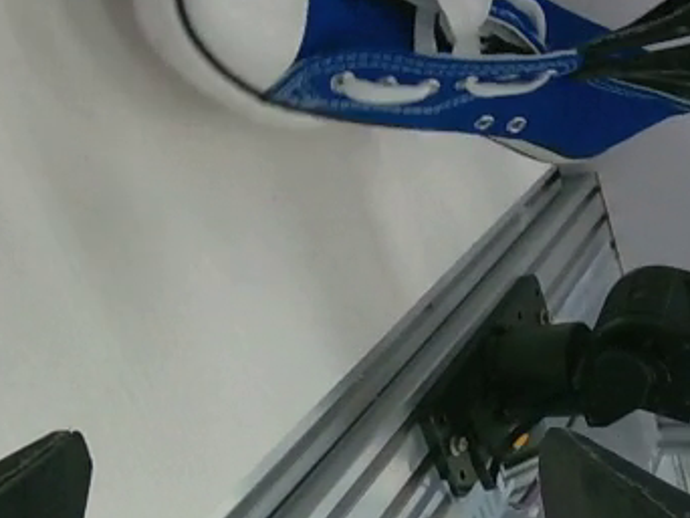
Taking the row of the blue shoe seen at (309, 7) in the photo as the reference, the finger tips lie below it.
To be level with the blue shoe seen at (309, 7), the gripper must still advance 19.2cm.
